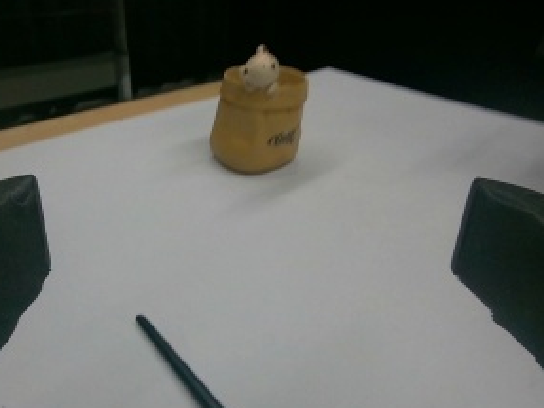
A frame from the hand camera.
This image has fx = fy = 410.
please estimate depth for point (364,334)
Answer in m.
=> about 0.233 meters
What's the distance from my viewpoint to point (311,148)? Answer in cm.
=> about 44.0 centimeters
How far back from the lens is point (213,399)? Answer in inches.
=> about 7.2 inches
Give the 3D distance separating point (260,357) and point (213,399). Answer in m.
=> about 0.036 meters
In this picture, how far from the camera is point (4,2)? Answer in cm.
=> about 153.1 centimeters
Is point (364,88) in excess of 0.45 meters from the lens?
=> yes
